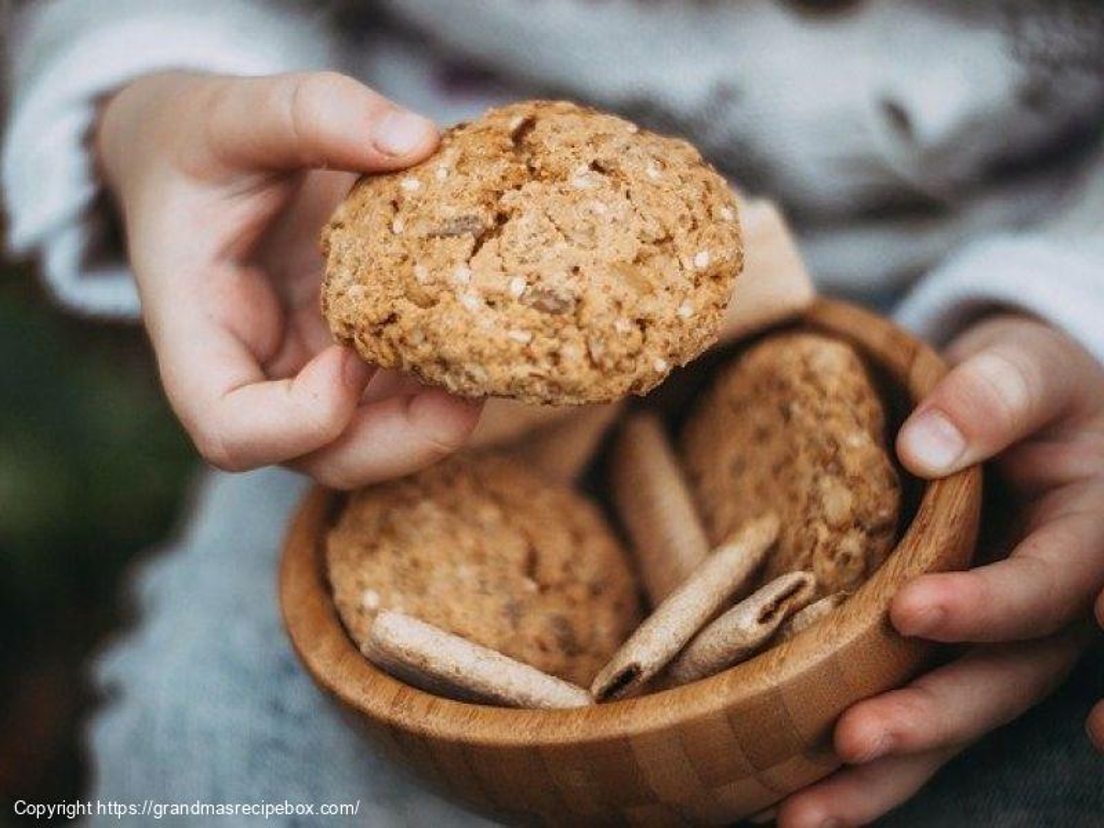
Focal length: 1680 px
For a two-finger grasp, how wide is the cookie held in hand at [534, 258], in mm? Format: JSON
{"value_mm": 75}
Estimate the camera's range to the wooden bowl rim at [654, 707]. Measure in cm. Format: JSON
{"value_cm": 29.7}
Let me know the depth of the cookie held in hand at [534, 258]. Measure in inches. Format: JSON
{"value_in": 11.7}
